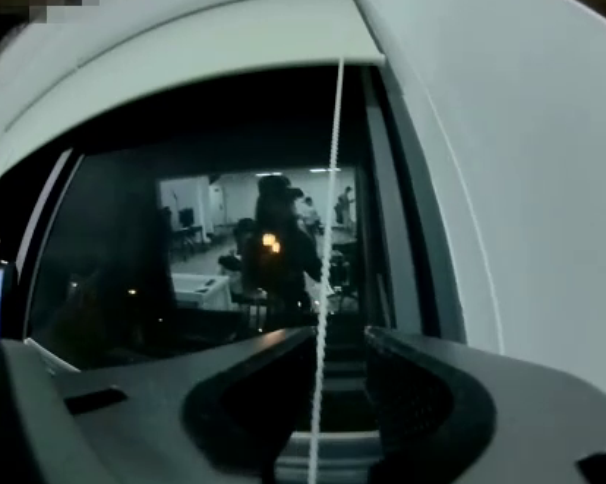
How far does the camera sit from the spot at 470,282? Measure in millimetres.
190 mm

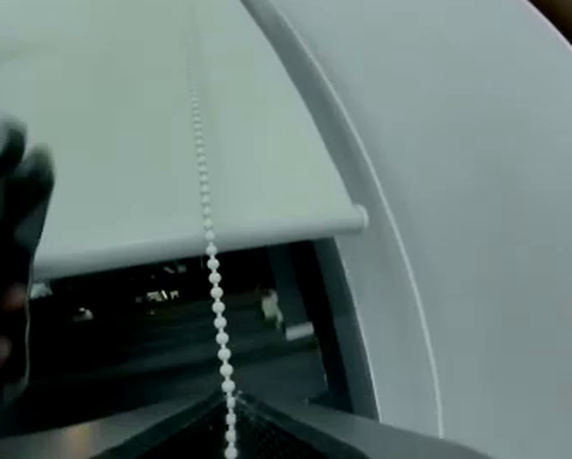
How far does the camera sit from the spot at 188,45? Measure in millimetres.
270 mm

